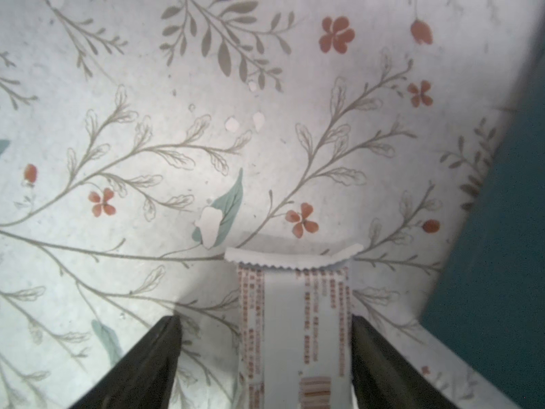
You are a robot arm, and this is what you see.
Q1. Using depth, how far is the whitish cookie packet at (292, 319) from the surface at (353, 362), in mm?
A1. 33 mm

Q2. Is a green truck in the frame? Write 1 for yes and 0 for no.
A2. 0

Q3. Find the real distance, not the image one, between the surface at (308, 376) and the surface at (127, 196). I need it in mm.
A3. 100 mm

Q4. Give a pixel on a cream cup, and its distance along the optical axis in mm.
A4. I can't find the cream cup in this picture.

